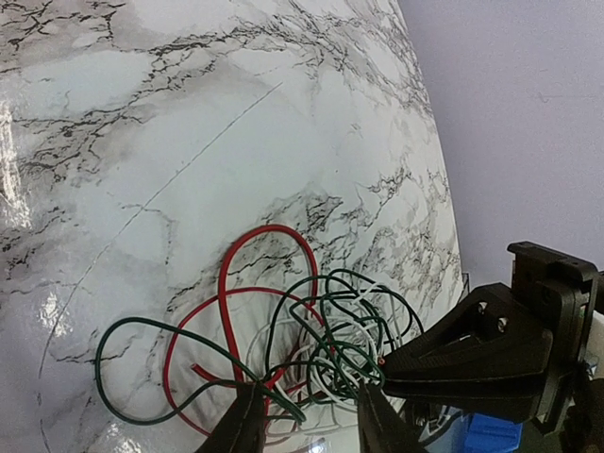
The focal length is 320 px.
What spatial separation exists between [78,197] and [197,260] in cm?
5.5

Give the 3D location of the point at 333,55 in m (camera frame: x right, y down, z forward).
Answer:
(0.020, -0.140, 0.224)

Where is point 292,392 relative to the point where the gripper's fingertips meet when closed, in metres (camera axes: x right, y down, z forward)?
(-0.010, 0.033, 0.065)

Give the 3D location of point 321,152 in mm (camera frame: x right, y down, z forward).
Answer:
(9, -52, 200)

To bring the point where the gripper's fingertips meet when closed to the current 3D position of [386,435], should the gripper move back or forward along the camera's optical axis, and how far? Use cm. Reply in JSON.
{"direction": "back", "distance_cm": 3.1}

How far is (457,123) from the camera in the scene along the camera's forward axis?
0.452 meters

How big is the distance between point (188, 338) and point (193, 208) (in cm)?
5.4

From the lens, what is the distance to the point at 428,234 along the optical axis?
1.136ft

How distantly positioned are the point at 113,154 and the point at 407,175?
272 millimetres

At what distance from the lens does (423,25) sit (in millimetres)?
424

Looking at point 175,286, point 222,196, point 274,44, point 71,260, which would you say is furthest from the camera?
point 274,44

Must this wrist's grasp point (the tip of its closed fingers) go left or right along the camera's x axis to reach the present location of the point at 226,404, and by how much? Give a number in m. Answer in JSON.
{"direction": "left", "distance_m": 0.039}

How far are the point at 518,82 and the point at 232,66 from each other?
0.448 meters

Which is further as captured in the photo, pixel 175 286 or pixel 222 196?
pixel 222 196

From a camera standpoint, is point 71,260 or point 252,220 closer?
point 71,260

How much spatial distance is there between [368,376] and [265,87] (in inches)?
6.29

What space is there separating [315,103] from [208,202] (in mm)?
110

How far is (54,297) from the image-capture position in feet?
0.267

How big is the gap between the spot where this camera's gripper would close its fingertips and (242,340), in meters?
0.058

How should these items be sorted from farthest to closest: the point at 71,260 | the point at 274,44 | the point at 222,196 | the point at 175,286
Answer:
1. the point at 274,44
2. the point at 222,196
3. the point at 175,286
4. the point at 71,260

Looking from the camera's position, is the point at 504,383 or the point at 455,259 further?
the point at 455,259

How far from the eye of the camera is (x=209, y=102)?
136 millimetres

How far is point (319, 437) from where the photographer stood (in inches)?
6.97

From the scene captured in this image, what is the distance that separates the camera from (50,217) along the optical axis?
0.082m

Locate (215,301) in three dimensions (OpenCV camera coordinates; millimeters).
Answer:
(-40, 30, 133)

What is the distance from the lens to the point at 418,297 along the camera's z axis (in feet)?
1.022

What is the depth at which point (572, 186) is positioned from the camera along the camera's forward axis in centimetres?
37.1
